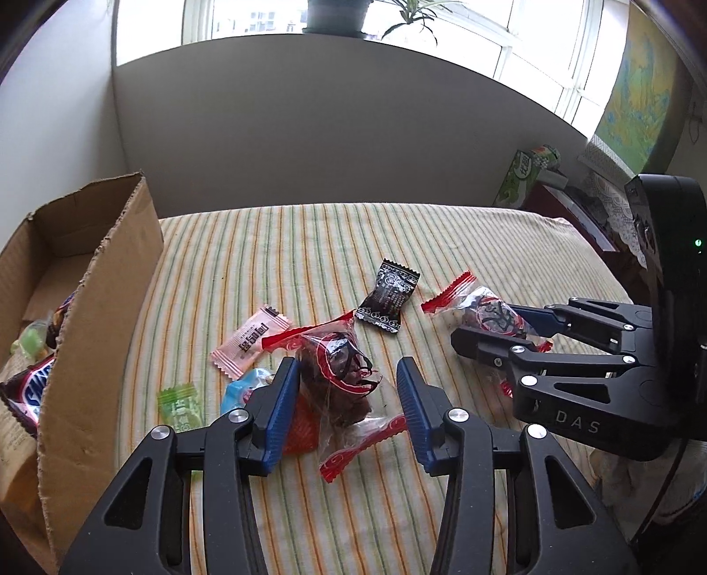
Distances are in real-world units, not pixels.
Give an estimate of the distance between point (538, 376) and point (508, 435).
About 0.037 meters.
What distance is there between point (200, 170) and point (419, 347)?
It's about 0.616 meters.
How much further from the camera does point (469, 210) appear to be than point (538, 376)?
About 0.185 meters.
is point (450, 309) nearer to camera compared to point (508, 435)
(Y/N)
N
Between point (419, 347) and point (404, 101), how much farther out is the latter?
Around 0.350 meters, I think.
